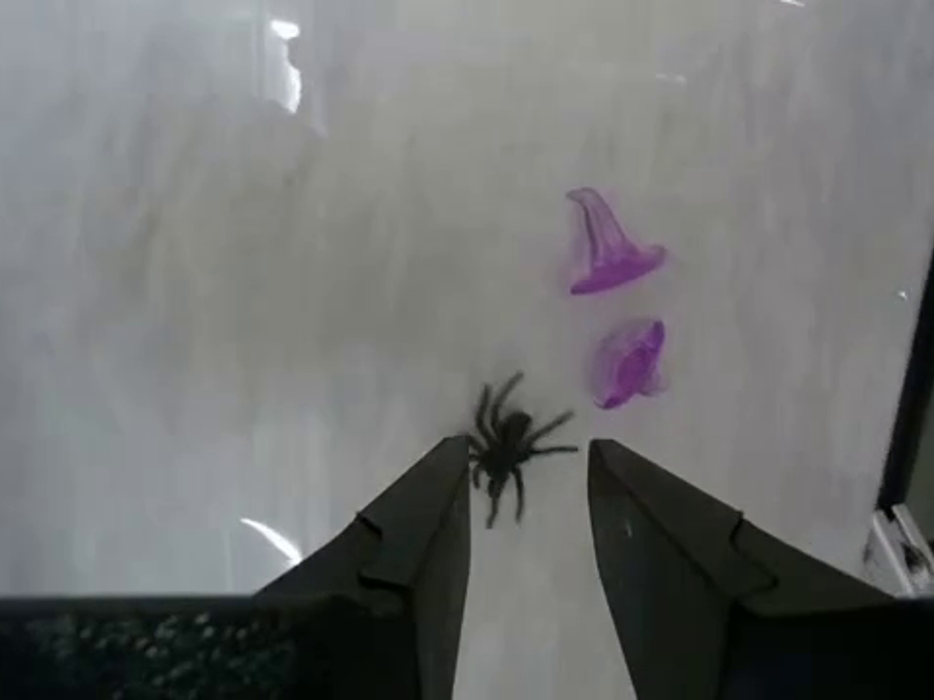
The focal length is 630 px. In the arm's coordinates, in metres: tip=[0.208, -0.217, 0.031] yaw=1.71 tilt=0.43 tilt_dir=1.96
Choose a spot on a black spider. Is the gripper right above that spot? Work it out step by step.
Black spider: pixel (501, 450)
Where the gripper would land: (460, 407)
Gap right in the image ~ 0.010 m
Gap up in the image ~ -0.012 m
Image right, in the arm's axes = (cos(yaw), sin(yaw)) = (cos(1.71), sin(1.71)) = (-0.139, 0.990)
Image up, in the arm's axes = (-sin(yaw), cos(yaw)) = (-0.990, -0.139)
Move = gap right * image right + gap up * image up = 0.010 * (-0.139, 0.990) + (-0.012) * (-0.990, -0.139) = (0.010, 0.012) m
Goal = tip + move = (0.208, -0.217) + (0.010, 0.012) = (0.218, -0.205) m
Length of the move = sqrt(0.010**2 + 0.012**2) = 0.016 m
Lined up (within 0.02 m)? 0.016 < 0.02, so yes
